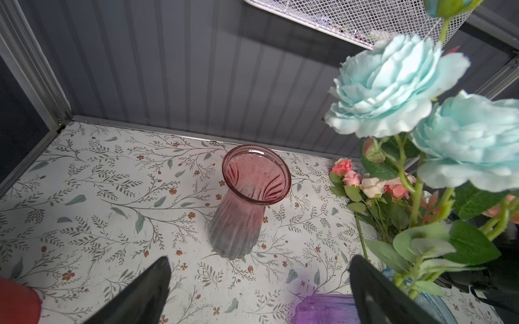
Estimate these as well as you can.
**Question:** If this image had been mistakenly mirrored left-to-right, on which side of the empty pink vase would the pale blue roses near [387, 83] appear, right or left?
**Answer:** Left.

**Question:** Does a rightward nudge carry the pale blue roses near [387, 83] toward the centre or away from the centre of the image?
**Answer:** Away from the centre.

**Question:** Comparing closeness to the camera, which of these claims is accurate: the empty pink vase is nearer or the pale blue roses near [387, 83] is nearer?
**Answer:** The pale blue roses is nearer.

**Question:** Going from the top of the image toward the bottom, which do you get to later: the empty pink vase or the pale blue roses near [387, 83]?
**Answer:** The empty pink vase.

**Question:** Suppose both were swapped for identical balls at the same spots. Which ball would appear larger, the pale blue roses near [387, 83] or the empty pink vase?
**Answer:** The pale blue roses.

